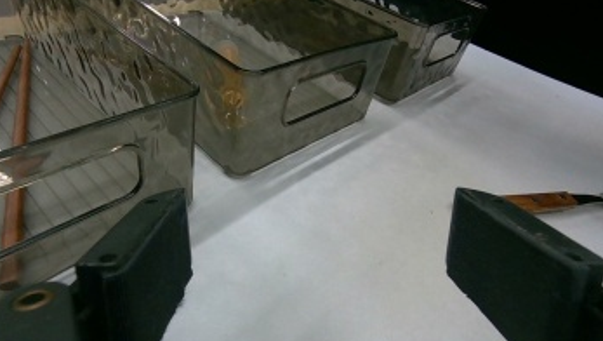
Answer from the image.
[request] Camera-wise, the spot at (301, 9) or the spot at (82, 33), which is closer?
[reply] spot at (82, 33)
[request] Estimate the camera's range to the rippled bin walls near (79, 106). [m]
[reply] 0.267
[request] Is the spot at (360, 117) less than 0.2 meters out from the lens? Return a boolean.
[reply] False
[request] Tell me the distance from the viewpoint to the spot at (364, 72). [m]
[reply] 0.287
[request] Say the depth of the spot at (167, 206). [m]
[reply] 0.086
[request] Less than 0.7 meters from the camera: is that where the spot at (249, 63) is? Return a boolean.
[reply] True
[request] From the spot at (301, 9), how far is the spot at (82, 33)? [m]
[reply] 0.185
